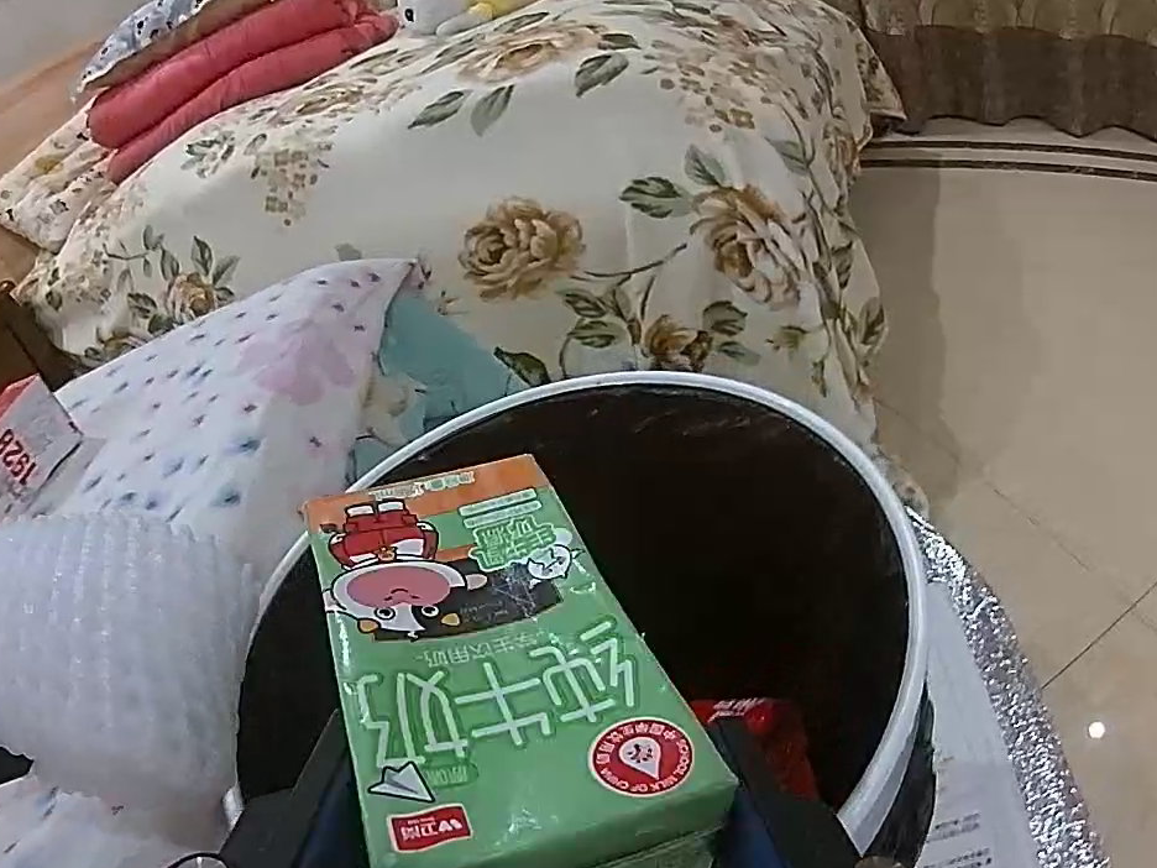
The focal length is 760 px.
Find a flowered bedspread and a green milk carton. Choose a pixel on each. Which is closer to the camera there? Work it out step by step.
Flowered bedspread: at (616, 177), depth ≈ 70.7 cm
Green milk carton: at (540, 785), depth ≈ 9.3 cm
Comparison: 9.3 < 70.7
Answer: green milk carton
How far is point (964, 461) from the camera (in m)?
0.74
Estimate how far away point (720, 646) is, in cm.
29.4
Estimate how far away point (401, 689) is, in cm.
10.7
